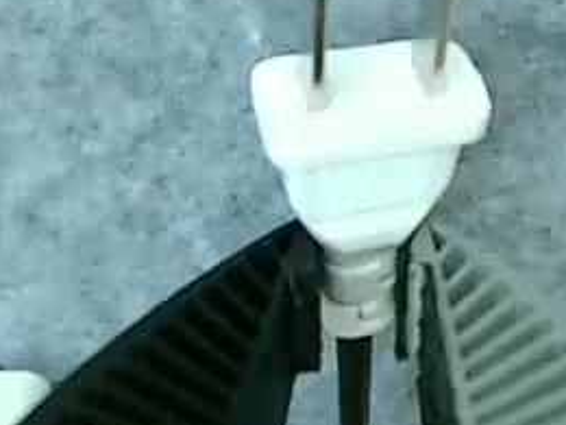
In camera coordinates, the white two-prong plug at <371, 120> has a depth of 4.2 in.
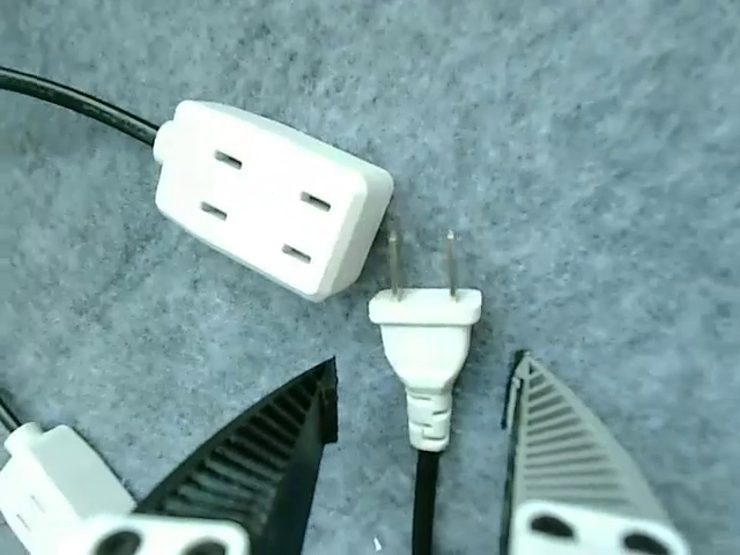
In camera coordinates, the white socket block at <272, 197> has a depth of 4.3 in.
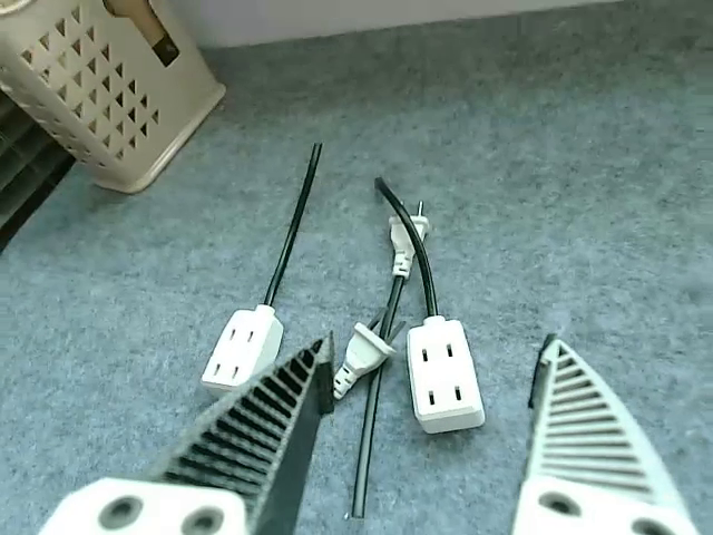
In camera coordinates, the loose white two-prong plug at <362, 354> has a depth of 10.0 in.
